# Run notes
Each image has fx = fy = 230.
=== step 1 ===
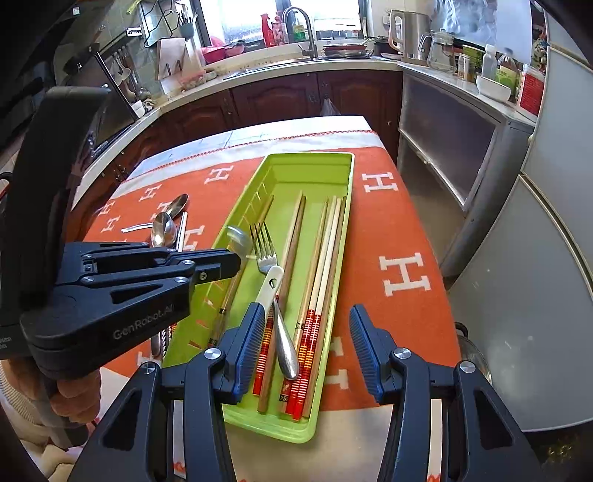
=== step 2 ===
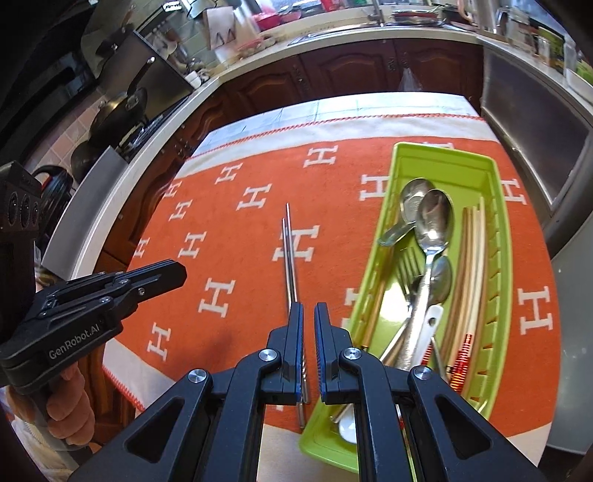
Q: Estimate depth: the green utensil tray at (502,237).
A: around 141 millimetres
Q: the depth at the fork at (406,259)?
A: around 197 millimetres
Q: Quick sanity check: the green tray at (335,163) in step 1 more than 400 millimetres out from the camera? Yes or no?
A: no
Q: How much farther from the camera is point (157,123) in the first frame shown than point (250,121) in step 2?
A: 236 millimetres
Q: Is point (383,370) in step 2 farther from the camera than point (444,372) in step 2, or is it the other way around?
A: point (444,372) in step 2
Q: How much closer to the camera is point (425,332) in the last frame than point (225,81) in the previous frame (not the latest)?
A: 544 millimetres
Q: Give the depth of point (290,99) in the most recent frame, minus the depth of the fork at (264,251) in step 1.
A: 561 millimetres
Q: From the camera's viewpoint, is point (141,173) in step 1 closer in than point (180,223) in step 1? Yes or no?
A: no
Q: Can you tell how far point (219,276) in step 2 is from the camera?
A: around 265 millimetres
